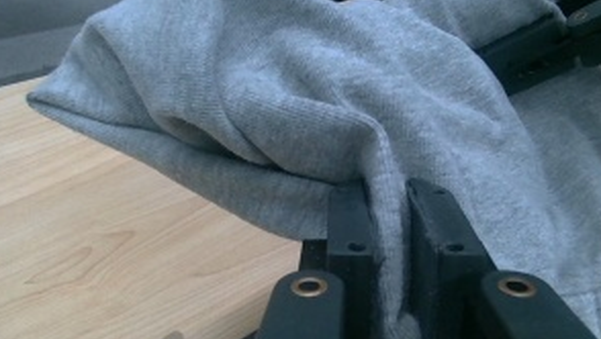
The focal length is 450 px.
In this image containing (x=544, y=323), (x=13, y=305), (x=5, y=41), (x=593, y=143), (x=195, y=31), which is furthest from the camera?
(x=5, y=41)

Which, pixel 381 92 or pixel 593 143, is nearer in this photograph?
pixel 381 92

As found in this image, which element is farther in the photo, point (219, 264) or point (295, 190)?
point (219, 264)

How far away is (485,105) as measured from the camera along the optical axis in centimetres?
13.9

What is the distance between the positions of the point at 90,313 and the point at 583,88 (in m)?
0.27

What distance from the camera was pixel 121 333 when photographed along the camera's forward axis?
244mm

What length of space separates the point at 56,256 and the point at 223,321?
0.359 ft

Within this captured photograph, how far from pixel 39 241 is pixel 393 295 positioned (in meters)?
0.26

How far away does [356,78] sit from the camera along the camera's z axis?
0.363 feet

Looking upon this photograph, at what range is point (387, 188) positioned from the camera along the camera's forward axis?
9.7 cm

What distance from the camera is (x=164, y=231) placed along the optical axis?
0.961 feet

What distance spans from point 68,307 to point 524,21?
0.27 metres

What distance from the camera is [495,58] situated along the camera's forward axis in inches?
6.68

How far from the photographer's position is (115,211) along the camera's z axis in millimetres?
301

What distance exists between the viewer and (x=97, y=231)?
0.946ft

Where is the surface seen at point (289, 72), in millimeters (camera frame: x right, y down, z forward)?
(-2, -24, 113)

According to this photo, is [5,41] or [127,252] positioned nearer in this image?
[127,252]

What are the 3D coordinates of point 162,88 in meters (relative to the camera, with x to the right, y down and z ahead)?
(-0.030, -0.018, 0.102)

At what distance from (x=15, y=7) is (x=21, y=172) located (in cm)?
154.1

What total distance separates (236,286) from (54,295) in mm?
99

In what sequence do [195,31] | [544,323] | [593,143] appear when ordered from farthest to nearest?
[593,143]
[195,31]
[544,323]

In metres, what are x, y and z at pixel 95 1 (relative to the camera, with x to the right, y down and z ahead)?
(-0.709, -0.585, 1.641)

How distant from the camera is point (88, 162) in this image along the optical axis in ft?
1.08
